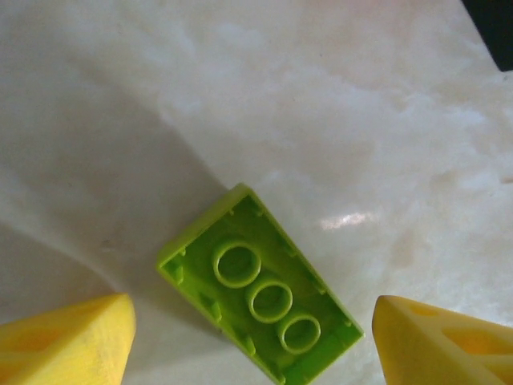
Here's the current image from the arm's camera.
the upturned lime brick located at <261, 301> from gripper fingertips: 0.4 centimetres
